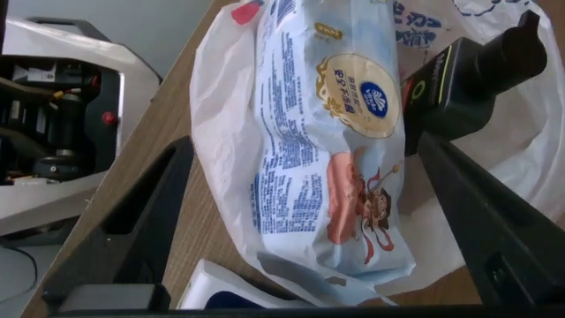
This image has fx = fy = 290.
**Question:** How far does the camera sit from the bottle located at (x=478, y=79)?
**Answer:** approx. 184 millimetres

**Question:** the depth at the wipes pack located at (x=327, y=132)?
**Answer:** approx. 153 millimetres

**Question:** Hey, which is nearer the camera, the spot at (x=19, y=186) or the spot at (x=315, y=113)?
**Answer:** the spot at (x=315, y=113)

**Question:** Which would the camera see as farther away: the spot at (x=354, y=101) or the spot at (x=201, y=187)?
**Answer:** the spot at (x=201, y=187)

